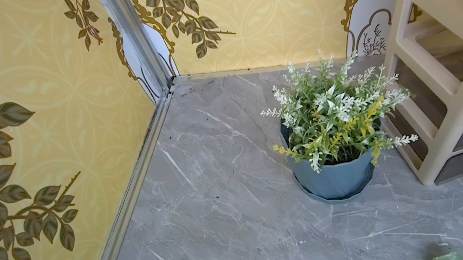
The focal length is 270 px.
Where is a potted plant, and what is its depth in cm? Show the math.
Location: (331, 112)
Edges: (291, 158), (383, 74)
Apparent size = sqrt((383 - 291)^2 + (158 - 74)^2) = 125 px
Physical size: about 13.6 cm
Distance = focal length * physical size / apparent size = 270 * 13.6 / 125 = 29.4 cm
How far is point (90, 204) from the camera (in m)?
0.47
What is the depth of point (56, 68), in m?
0.42
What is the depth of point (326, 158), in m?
0.34
